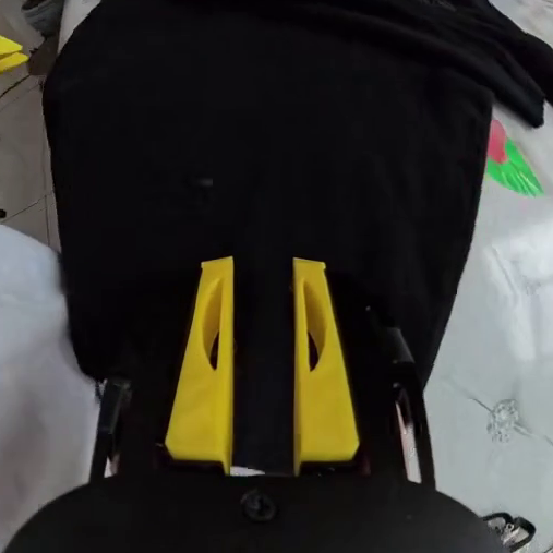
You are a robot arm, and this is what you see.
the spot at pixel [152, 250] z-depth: 21.1 centimetres
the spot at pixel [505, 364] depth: 19.9 centimetres
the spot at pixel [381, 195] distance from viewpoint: 21.1 centimetres
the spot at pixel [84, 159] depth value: 22.3 centimetres
